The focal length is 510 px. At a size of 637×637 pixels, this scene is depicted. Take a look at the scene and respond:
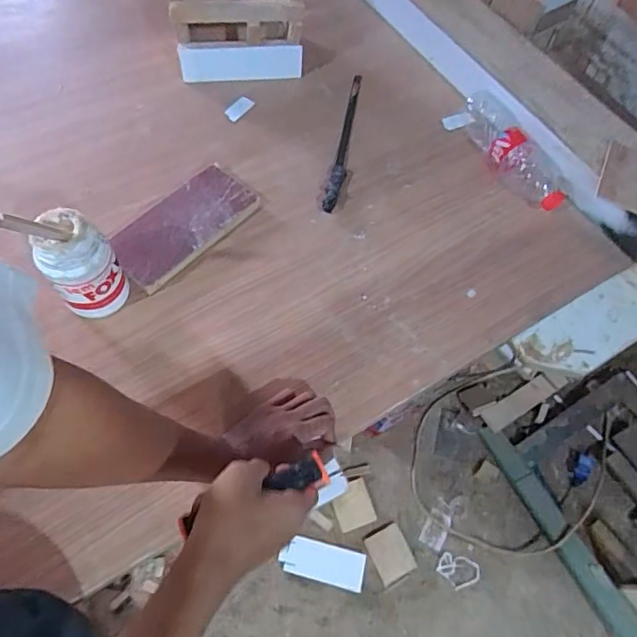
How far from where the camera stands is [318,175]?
30.51 inches

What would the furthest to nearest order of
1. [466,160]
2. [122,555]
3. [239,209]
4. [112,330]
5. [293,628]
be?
[293,628] → [466,160] → [239,209] → [112,330] → [122,555]

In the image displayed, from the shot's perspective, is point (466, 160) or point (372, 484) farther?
point (372, 484)

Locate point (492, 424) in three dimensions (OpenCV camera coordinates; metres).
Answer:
(0.461, 0.281, 1.351)

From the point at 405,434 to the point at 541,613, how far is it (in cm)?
49.0

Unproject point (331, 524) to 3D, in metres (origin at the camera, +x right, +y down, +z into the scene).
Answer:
(0.031, 0.499, 1.238)

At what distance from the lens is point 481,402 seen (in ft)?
4.494

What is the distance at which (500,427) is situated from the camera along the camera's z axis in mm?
1348

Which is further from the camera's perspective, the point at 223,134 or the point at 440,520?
the point at 440,520

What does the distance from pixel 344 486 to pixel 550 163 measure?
0.569 metres

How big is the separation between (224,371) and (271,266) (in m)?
0.162

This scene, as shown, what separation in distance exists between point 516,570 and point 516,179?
36.39 inches

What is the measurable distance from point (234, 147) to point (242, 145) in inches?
0.56

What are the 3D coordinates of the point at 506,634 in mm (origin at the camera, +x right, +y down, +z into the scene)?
(423, 710, 1145)

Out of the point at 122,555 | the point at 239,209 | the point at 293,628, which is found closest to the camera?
the point at 122,555

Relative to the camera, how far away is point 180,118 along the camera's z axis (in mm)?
816

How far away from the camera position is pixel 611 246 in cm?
74.1

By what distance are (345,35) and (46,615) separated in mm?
954

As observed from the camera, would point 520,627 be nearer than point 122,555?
No

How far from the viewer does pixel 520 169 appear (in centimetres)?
77.2

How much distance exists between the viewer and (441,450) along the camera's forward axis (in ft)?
4.405

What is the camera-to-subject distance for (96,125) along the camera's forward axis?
81.3 cm

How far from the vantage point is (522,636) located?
1138 millimetres
